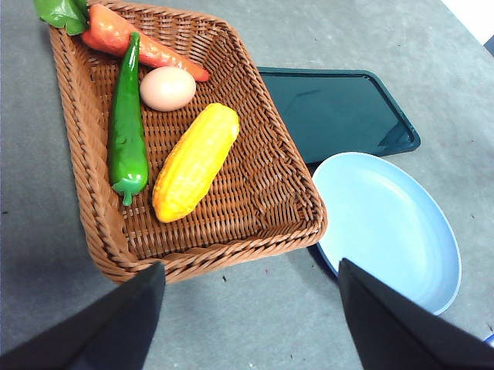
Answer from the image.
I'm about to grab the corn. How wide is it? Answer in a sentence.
The span of the corn from edge to edge is 0.044 meters.
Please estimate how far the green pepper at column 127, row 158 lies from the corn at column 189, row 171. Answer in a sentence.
Taking depth into account, the green pepper at column 127, row 158 and the corn at column 189, row 171 are 0.052 meters apart.
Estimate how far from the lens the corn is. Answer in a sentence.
The camera's distance to the corn comes out to 0.298 meters.
